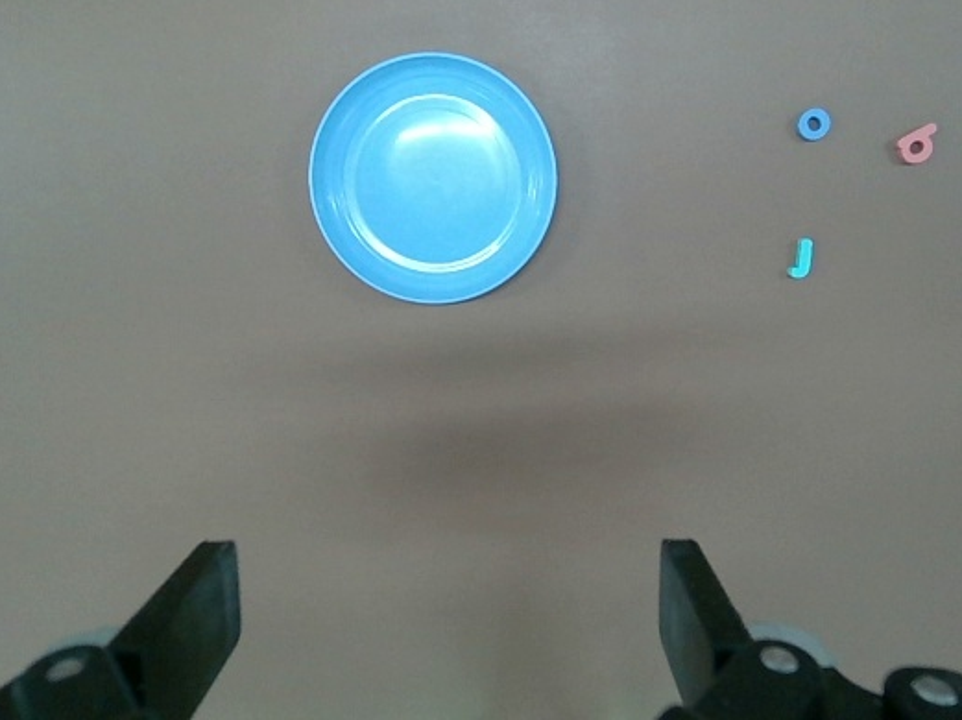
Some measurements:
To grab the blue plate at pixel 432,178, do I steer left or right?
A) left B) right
A
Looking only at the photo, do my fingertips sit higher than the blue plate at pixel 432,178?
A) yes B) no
B
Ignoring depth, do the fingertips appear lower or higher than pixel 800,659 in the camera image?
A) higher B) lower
A
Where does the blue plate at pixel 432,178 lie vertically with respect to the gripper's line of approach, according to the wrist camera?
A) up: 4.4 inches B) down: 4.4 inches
A
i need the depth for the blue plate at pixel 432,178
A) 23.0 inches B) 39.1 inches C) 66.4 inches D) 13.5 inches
A
